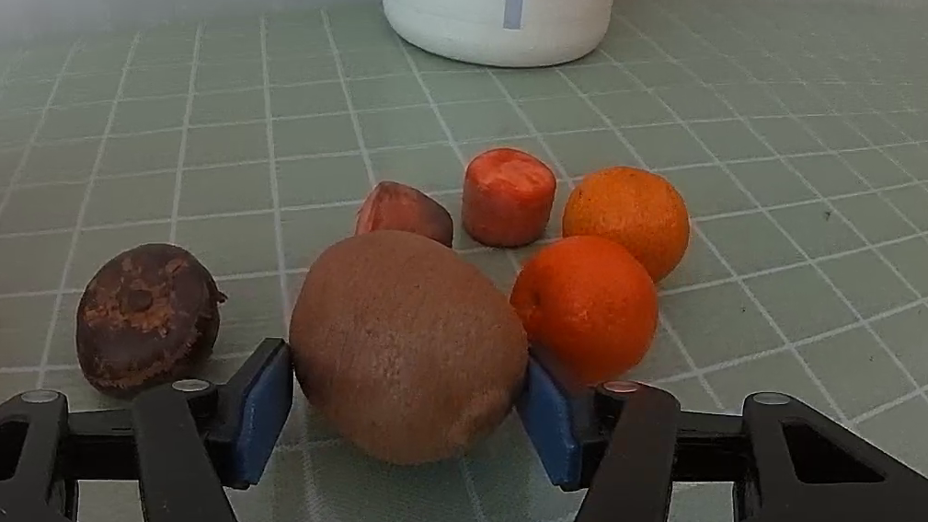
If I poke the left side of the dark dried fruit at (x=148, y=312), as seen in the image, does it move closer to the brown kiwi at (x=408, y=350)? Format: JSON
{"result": "yes"}

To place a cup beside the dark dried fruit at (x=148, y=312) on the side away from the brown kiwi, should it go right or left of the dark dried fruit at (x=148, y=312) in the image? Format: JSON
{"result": "left"}

